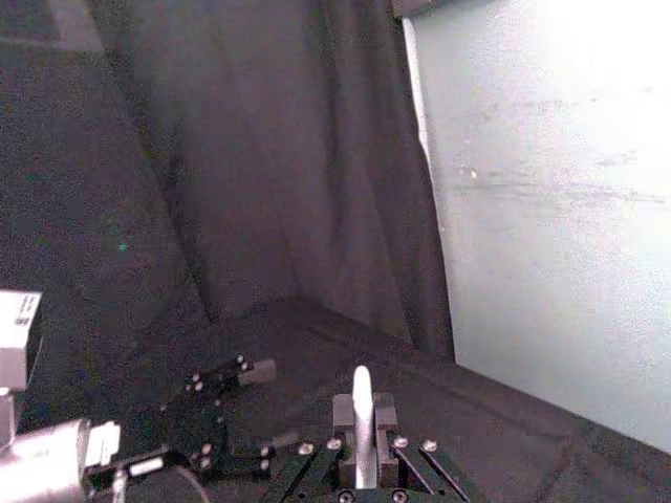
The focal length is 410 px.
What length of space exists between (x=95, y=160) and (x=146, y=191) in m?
0.08

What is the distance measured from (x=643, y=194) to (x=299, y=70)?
1.861ft

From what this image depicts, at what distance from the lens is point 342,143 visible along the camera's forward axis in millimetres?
796

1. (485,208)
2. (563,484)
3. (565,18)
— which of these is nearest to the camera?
(563,484)

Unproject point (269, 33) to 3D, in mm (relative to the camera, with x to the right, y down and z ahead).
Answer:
(-111, -374, 699)

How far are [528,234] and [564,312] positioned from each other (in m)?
0.15

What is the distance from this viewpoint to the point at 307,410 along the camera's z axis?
504mm

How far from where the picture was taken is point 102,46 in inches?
23.72

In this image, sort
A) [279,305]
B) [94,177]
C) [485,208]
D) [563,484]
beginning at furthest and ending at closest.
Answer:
1. [279,305]
2. [485,208]
3. [94,177]
4. [563,484]

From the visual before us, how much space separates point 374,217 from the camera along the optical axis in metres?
0.84

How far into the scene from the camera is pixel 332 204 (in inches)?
32.35

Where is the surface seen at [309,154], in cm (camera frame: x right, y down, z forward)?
(-4.7, -18.3, 77.6)

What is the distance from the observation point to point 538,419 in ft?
1.35

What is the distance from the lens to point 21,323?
218mm

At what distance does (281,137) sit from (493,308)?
0.53 metres

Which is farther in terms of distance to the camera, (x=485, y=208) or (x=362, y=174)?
(x=362, y=174)

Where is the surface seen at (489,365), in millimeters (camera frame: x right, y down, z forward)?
(329, 241, 877)

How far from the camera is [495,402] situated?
1.467 ft

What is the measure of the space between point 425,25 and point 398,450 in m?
0.78

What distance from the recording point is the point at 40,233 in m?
0.61

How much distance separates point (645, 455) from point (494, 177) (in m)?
0.49

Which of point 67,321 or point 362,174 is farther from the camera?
point 362,174

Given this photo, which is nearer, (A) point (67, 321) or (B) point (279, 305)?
(A) point (67, 321)
